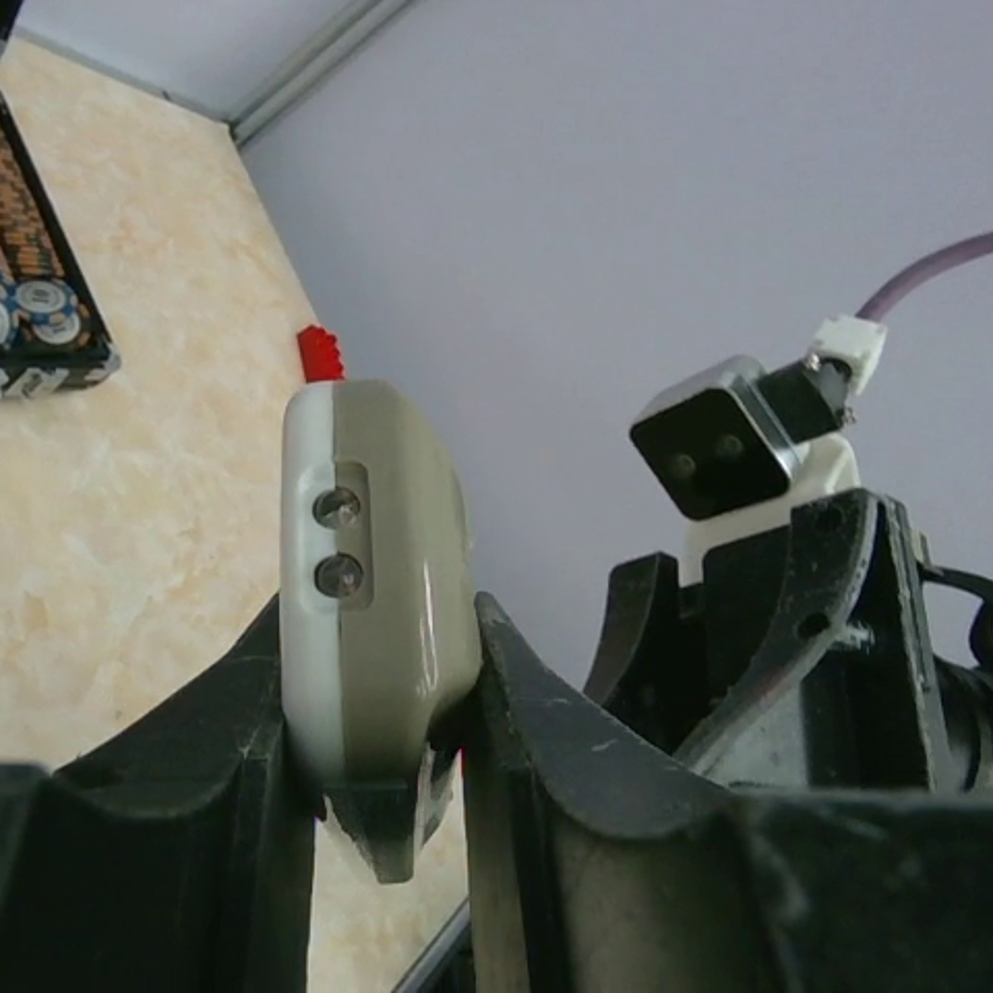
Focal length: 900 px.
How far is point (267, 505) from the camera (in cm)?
65.2
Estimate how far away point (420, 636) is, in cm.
9.3
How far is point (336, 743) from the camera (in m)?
0.09
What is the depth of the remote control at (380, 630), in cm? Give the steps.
Real size ≈ 2.2 cm
Edge pixels: (282, 630), (478, 630)
Size in the image = 478 − 282 = 196 px
Depth = focal length × real size / size in the image = 900 × 2.2 / 196 = 10.1 cm
